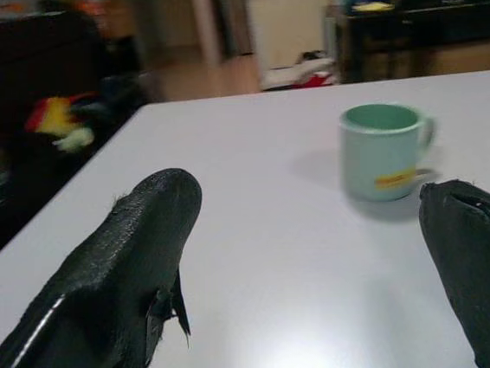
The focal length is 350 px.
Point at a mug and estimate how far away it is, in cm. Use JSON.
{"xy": [381, 151], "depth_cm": 31.8}
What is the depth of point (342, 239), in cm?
31.9
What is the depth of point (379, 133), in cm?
31.2
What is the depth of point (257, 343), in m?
0.24
